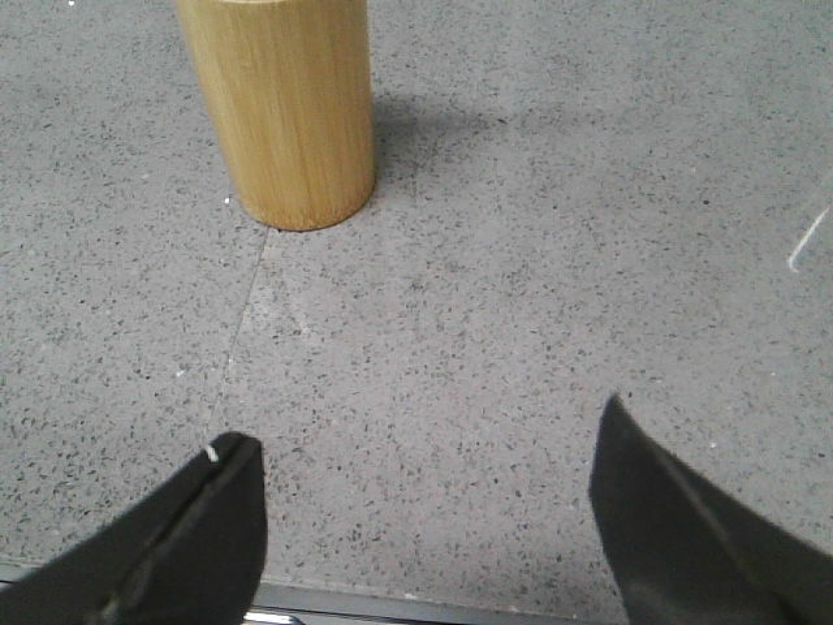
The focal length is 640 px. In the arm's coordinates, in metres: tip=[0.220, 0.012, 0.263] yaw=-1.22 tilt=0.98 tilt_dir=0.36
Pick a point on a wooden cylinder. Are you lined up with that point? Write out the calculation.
Wooden cylinder: at (281, 65)
Going straight down, the gripper lands at: (440, 623)
Offset right in the picture ≈ -0.056 m
Offset up in the picture ≈ 0.187 m
Picture right, in the arm's axes = (cos(yaw), sin(yaw)) = (cos(-1.22), sin(-1.22)) = (0.344, -0.939)
Picture up, in the arm's axes = (-sin(yaw), cos(yaw)) = (0.939, 0.344)
Move = offset right · picture right + offset up · picture up = -0.056 · (0.344, -0.939) + 0.187 · (0.939, 0.344) = (0.156, 0.117) m
Target = tip + move = (0.220, 0.012) + (0.156, 0.117) = (0.376, 0.129) m
Length of the move = √(0.156² + 0.117²) = 0.195 m
Lined up (within 0.02 m)? 0.195 ≥ 0.02, so no
